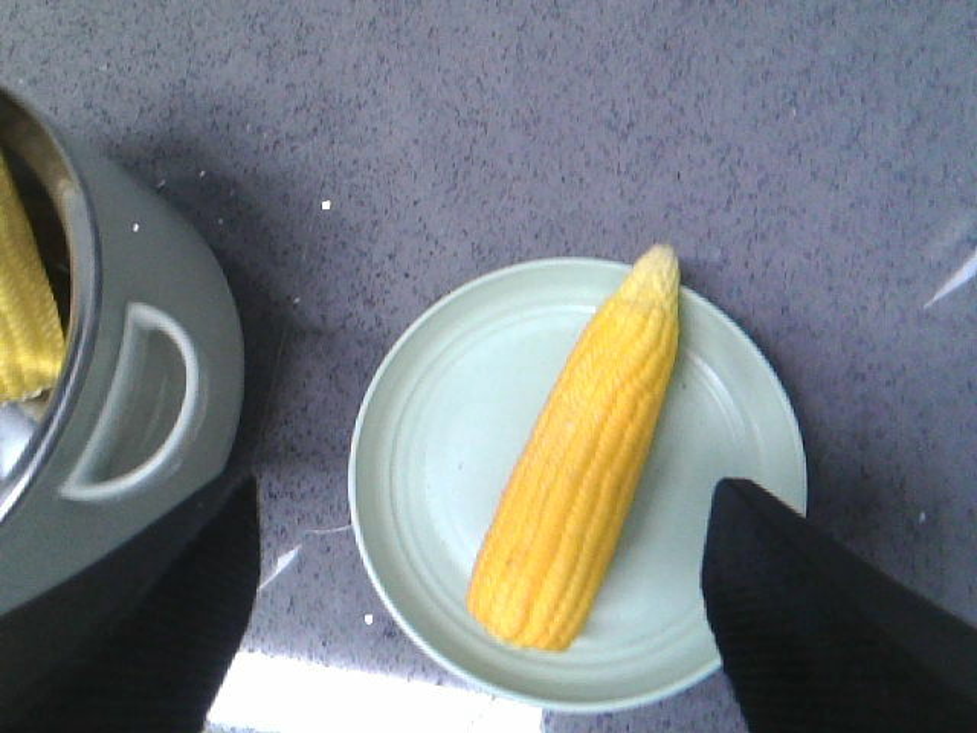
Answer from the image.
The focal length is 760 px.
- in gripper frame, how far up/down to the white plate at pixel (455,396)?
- down 8.6 centimeters
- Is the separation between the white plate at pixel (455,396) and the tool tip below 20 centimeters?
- no
